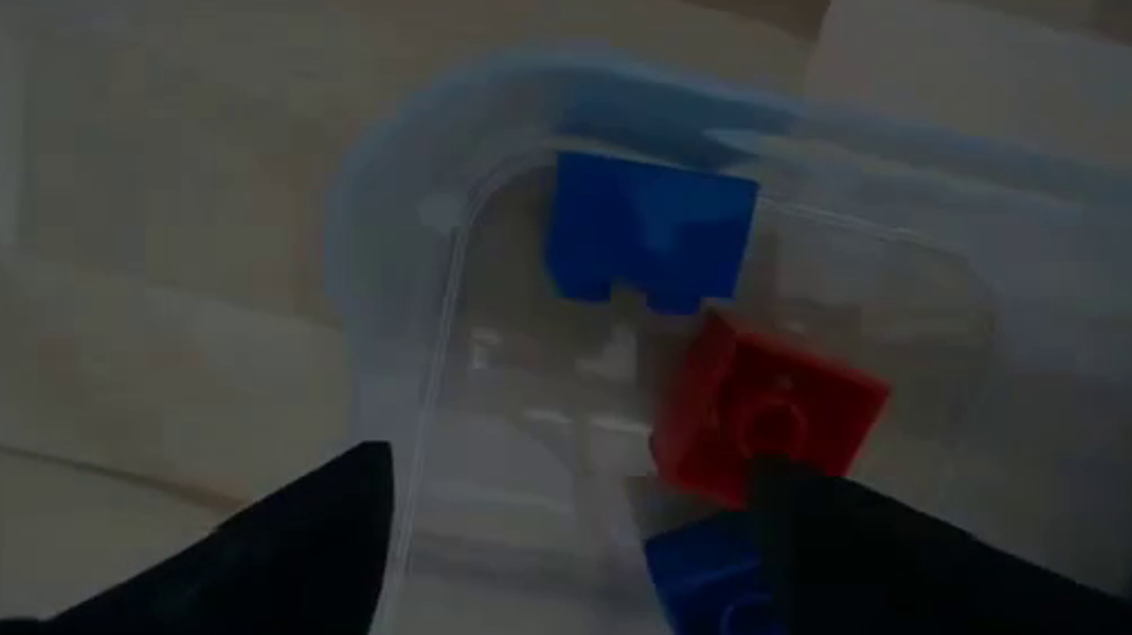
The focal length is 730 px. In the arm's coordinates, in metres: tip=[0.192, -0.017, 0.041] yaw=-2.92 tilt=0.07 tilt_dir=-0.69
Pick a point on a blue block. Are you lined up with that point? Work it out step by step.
Blue block: at (649, 229)
Spot straight below the gripper: (569, 358)
Gap right in the image ≈ 0.012 m
Gap up in the image ≈ 0.033 m
Image right, in the arm's axes = (cos(yaw), sin(yaw)) = (cos(-2.92), sin(-2.92)) = (-0.976, -0.220)
Image up, in the arm's axes = (-sin(yaw), cos(yaw)) = (0.220, -0.976)
Move = gap right × image right + gap up × image up = 0.012 × (-0.976, -0.220) + 0.033 × (0.220, -0.976) = (-0.004, -0.035) m
New position = tip + move = (0.192, -0.017) + (-0.004, -0.035) = (0.188, -0.052) m
Distance to move = √((-0.004)² + (-0.035)²) = 0.035 m
Lined up (within 0.02 m)? 0.035 ≥ 0.02, so no
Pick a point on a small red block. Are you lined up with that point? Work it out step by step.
Small red block: at (763, 399)
Spot straight below the gripper: (569, 358)
Gap right in the image ≈ 0.034 m
Gap up in the image ≈ 0.003 m
Image right, in the arm's axes = (cos(yaw), sin(yaw)) = (cos(-2.92), sin(-2.92)) = (-0.976, -0.220)
Image up, in the arm's axes = (-sin(yaw), cos(yaw)) = (0.220, -0.976)
Move = gap right × image right + gap up × image up = 0.034 × (-0.976, -0.220) + 0.003 × (0.220, -0.976) = (-0.033, -0.010) m
New position = tip + move = (0.192, -0.017) + (-0.033, -0.010) = (0.159, -0.027) m
Distance to move = √((-0.033)² + (-0.010)²) = 0.034 m
Lined up (within 0.02 m)? 0.034 ≥ 0.02, so no
